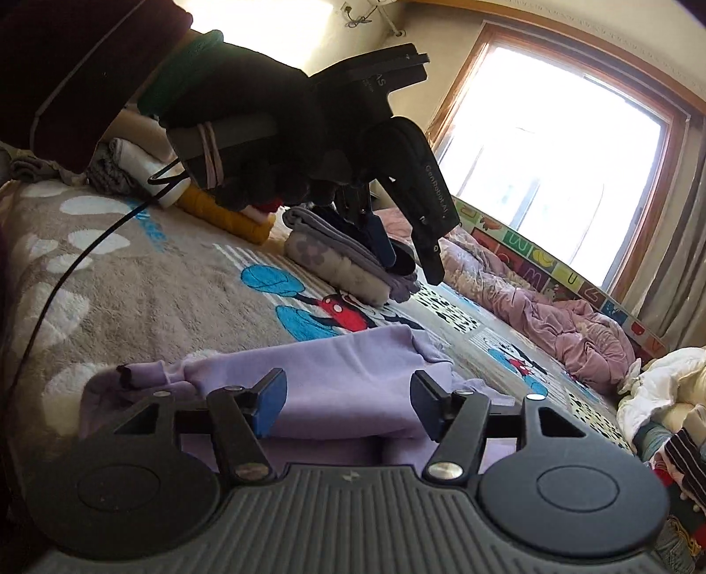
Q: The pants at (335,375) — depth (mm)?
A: 255 millimetres.
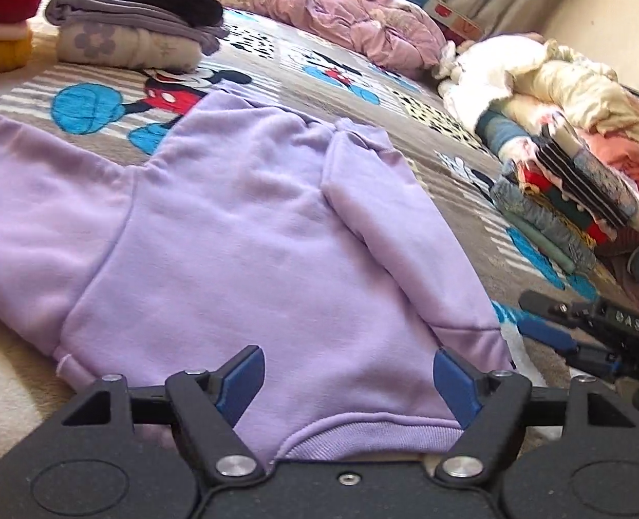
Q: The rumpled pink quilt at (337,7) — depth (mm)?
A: 1336 millimetres.
